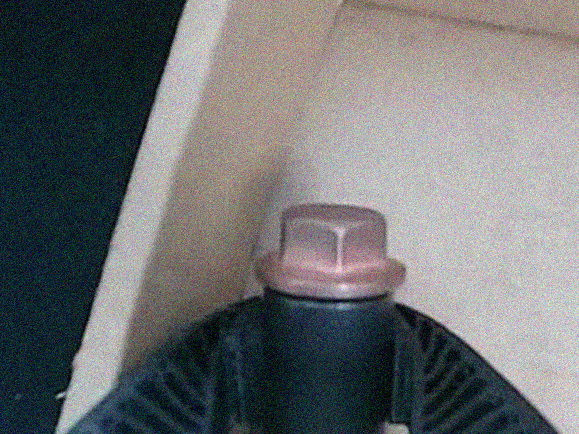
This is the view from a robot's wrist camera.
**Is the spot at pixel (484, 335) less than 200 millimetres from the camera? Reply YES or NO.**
YES

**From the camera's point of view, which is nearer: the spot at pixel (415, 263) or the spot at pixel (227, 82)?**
the spot at pixel (227, 82)

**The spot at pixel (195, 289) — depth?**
124 millimetres

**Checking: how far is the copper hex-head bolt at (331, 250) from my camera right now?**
114 millimetres

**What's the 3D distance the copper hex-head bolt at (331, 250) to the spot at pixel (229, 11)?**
37 millimetres

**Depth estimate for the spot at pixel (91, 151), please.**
161 millimetres

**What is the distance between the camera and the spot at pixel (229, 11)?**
116 millimetres

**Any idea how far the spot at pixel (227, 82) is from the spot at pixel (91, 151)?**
51 millimetres

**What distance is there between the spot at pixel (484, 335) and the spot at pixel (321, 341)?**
35 millimetres

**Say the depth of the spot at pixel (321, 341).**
115 millimetres

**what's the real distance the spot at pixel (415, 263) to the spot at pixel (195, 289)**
40 millimetres

